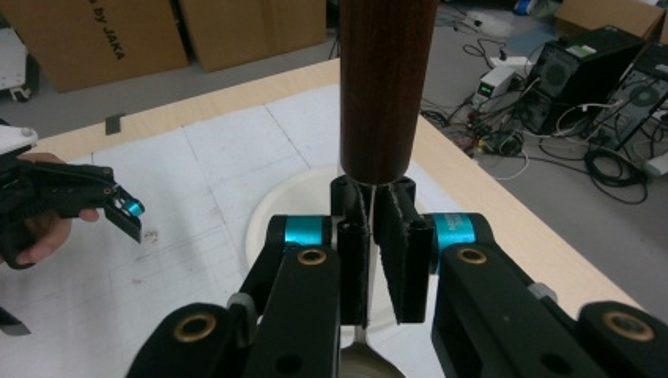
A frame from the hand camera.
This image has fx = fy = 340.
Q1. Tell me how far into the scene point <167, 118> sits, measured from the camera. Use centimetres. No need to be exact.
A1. 55 centimetres

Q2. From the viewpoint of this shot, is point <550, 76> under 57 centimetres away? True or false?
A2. false

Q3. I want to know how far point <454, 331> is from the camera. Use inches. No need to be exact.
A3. 3 inches

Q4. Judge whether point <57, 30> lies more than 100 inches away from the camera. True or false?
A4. false

